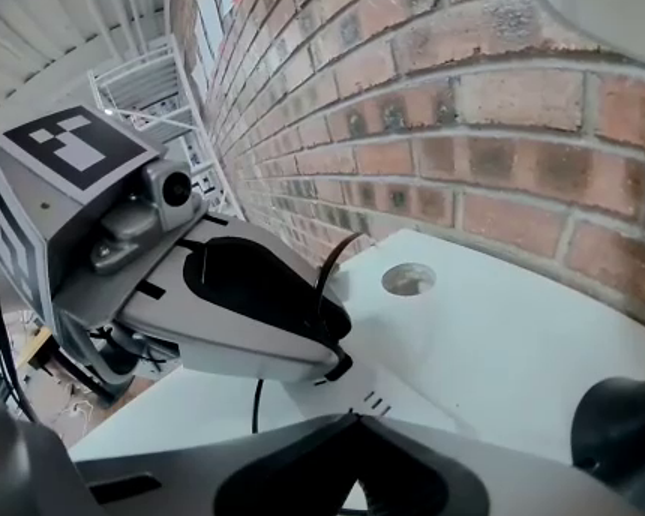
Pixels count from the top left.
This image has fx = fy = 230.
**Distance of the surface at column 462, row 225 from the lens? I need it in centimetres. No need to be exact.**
24 cm

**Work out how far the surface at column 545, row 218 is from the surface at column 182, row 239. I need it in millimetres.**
277 mm

